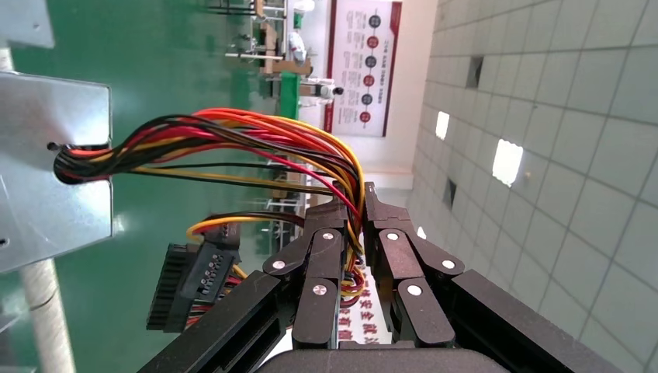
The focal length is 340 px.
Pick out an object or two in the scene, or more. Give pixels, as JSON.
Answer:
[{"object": "power supply", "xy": [46, 170]}]

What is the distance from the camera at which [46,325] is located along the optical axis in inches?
13.69
